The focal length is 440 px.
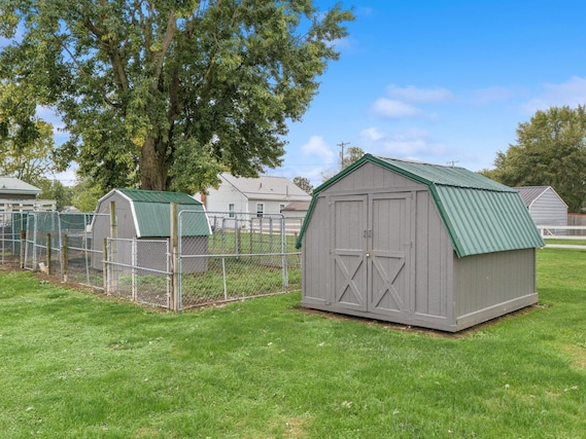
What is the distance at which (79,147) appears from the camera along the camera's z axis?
16141 millimetres

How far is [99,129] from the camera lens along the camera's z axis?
46.4 ft

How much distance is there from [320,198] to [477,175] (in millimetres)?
3408

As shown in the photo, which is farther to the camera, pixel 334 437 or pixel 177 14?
pixel 177 14

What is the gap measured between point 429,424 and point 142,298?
715 centimetres

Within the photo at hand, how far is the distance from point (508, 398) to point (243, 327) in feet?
12.8

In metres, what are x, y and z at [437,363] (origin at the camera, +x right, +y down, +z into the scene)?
(1.67, 1.67, 5.08)

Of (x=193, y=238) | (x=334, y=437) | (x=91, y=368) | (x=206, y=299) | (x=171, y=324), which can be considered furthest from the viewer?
(x=193, y=238)

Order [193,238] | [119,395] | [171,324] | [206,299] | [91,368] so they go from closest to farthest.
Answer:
[119,395]
[91,368]
[171,324]
[206,299]
[193,238]

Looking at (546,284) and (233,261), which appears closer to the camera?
(546,284)

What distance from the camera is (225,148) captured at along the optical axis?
1669 centimetres

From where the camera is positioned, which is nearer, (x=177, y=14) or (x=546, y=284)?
(x=546, y=284)

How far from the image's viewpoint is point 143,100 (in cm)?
1359

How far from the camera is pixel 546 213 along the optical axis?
27815 millimetres

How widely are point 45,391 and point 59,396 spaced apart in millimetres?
257

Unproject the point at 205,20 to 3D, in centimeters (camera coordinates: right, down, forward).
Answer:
(-312, -713, 1556)

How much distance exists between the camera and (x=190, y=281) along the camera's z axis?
11476 millimetres

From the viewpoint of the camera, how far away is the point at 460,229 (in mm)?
6425

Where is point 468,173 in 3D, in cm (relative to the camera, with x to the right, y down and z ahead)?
(349, -92, 872)

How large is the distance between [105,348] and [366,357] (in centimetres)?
347

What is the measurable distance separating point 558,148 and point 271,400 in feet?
139

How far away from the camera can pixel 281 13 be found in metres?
14.6

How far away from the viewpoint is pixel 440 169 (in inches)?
322
